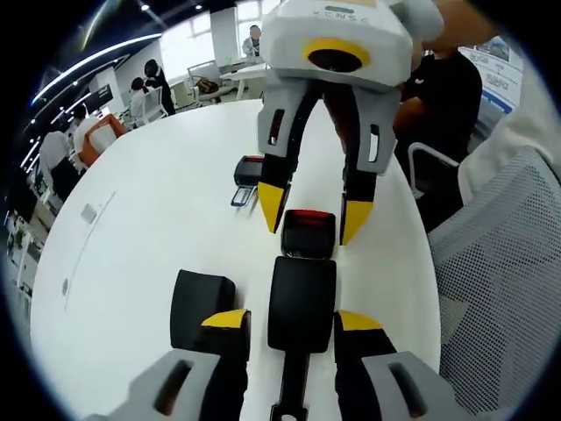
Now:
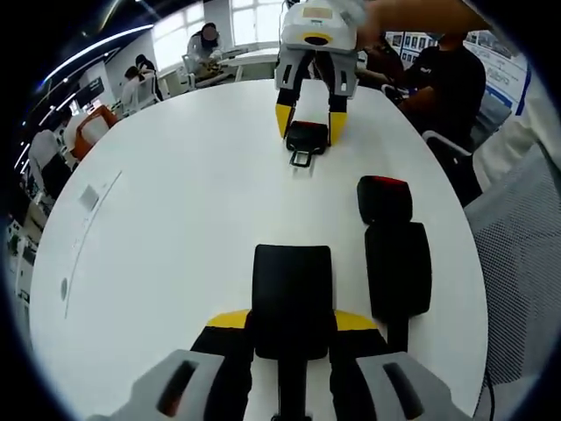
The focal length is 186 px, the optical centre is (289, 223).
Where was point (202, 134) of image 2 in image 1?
[178, 163]
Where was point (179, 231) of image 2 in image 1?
[145, 250]
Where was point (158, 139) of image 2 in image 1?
[146, 164]
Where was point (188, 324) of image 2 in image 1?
[141, 317]
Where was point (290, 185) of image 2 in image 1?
[228, 216]
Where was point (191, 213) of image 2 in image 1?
[155, 236]
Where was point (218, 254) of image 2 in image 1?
[166, 270]
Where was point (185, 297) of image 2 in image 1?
[142, 298]
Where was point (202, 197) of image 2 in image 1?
[164, 223]
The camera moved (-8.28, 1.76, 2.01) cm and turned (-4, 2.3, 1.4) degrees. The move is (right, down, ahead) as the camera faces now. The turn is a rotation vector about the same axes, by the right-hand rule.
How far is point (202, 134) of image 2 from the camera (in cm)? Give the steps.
In image 1: (178, 163)
Lens distortion: too large to triangulate
Estimated depth ≈ 26.1 cm
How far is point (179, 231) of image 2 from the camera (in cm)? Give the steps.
In image 1: (145, 250)
Lens distortion: too large to triangulate
Estimated depth ≈ 15.9 cm
